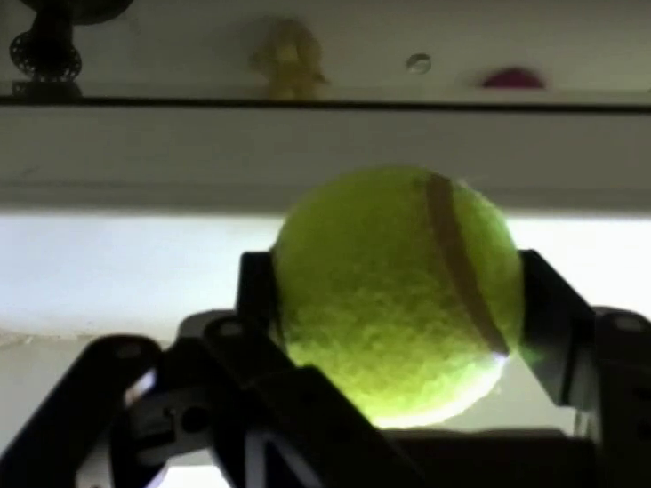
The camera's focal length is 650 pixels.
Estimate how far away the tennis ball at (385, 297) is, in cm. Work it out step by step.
Physical size ≈ 5.3 cm
Endpoints: (277, 301), (523, 293)
Size in the image = √((523 − 277)² + (301 − 293)²) = 246 px
Distance = focal length × physical size ÷ size in the image = 650 × 5.3 ÷ 246 = 14.0 cm
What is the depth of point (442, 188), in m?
0.144
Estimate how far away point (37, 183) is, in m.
0.191
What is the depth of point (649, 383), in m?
0.097
